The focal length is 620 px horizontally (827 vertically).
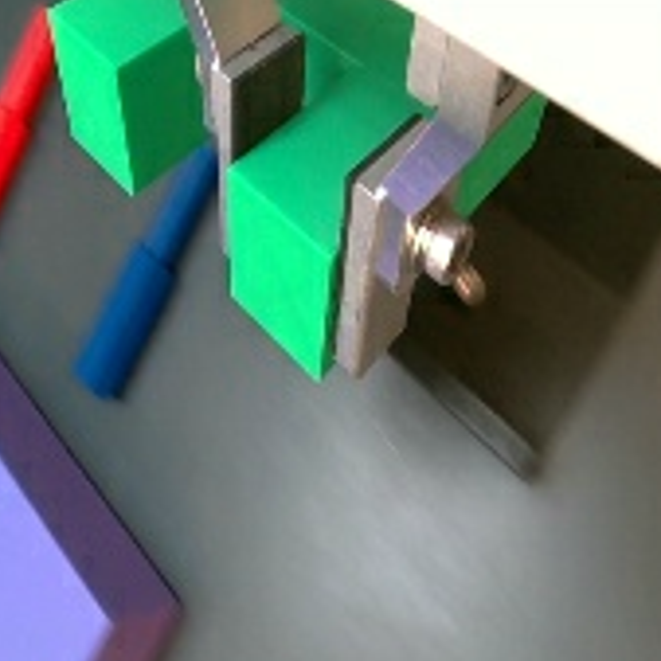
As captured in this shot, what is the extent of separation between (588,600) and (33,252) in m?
0.290

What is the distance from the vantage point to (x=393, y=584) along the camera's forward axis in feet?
0.774

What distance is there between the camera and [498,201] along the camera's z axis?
24.0 centimetres

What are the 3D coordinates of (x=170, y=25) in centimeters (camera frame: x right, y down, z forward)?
(-4.4, -6.3, 17.1)

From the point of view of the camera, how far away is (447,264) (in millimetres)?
120

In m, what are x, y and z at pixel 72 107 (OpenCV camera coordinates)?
(-0.078, -0.050, 0.182)

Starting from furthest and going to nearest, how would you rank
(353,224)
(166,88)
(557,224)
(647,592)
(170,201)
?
(170,201) → (557,224) → (647,592) → (166,88) → (353,224)

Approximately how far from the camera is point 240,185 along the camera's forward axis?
0.142m

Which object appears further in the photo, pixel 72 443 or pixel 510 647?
pixel 72 443

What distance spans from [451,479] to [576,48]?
177 millimetres

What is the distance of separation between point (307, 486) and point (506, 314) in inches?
3.66

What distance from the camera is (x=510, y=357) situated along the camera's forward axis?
0.230 meters

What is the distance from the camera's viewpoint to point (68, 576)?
0.720 ft

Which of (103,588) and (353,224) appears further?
(103,588)

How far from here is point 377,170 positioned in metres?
0.122

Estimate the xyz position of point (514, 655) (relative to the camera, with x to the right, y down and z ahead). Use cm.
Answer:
(6.6, 8.7, 21.9)

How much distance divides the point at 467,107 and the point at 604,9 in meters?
0.045

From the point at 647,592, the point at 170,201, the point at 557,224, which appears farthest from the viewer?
the point at 170,201

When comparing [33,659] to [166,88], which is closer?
[166,88]

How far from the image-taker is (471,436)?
0.236m

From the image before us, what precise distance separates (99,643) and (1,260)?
0.192 metres

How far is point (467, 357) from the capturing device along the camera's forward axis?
0.770 ft

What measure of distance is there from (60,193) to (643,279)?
27.3 centimetres
